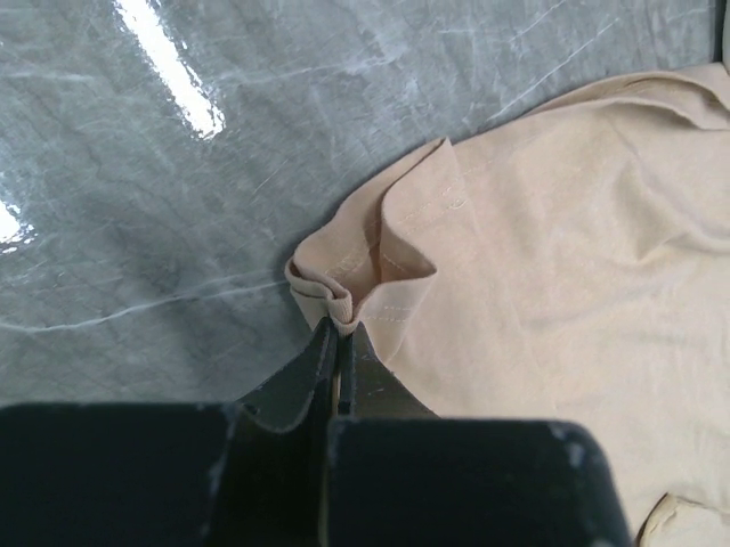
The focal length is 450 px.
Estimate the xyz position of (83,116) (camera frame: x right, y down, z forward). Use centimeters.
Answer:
(-7.7, -4.4, 12.2)

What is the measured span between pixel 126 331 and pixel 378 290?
88 millimetres

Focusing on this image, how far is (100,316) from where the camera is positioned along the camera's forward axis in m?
0.138

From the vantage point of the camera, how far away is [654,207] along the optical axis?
248 millimetres

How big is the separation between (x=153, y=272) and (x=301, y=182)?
0.188ft

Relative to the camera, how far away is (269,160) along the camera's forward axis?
0.149m

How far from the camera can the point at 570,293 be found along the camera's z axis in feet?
0.795

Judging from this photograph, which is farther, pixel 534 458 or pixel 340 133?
pixel 340 133

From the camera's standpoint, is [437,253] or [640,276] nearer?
[437,253]

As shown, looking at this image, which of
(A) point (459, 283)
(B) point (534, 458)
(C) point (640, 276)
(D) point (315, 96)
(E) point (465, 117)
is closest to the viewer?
(B) point (534, 458)

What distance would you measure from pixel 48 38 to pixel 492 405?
232 mm

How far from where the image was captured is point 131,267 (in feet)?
0.453

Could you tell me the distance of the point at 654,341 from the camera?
30.3 centimetres

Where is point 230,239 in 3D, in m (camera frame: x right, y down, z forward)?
(-0.045, -0.012, 0.150)

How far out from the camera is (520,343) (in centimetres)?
23.4

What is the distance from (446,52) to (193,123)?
0.098m

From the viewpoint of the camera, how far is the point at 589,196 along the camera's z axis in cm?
22.6
